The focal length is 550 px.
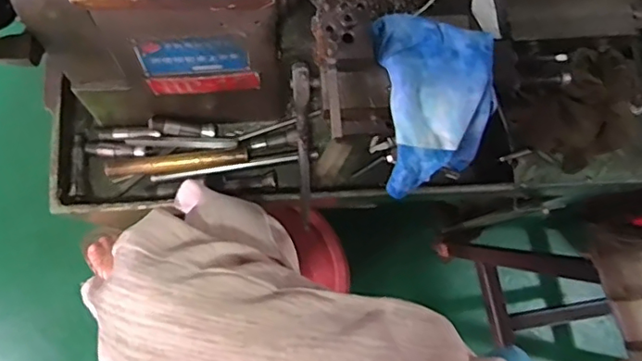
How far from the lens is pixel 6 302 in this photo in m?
1.299

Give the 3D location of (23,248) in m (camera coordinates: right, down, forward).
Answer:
(-0.748, 0.169, 1.340)

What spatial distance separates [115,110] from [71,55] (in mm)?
138

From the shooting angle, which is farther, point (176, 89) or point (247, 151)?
point (247, 151)

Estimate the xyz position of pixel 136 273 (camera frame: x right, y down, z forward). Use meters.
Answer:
(-0.135, 0.067, 0.397)

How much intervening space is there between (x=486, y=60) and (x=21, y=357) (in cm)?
130.8

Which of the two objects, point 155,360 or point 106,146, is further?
point 106,146

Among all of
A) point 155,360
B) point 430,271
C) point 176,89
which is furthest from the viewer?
point 430,271

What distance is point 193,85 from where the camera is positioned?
540 mm

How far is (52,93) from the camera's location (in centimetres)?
61.9

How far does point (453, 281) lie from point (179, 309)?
3.324ft

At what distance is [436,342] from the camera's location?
0.458 m

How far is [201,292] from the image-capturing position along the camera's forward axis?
0.393m

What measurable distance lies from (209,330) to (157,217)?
0.391ft

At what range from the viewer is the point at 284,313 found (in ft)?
1.361

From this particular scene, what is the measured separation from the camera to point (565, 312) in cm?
115.9

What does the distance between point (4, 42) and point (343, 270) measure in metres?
0.646

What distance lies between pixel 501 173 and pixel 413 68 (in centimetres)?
25.1

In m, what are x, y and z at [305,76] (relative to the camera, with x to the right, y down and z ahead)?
(-0.017, -0.101, 0.523)

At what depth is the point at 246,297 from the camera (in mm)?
407

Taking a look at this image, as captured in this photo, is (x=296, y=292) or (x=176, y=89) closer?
(x=296, y=292)

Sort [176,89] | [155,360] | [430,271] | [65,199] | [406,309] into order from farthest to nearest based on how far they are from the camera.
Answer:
[430,271], [65,199], [176,89], [406,309], [155,360]

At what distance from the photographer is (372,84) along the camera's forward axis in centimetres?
45.5
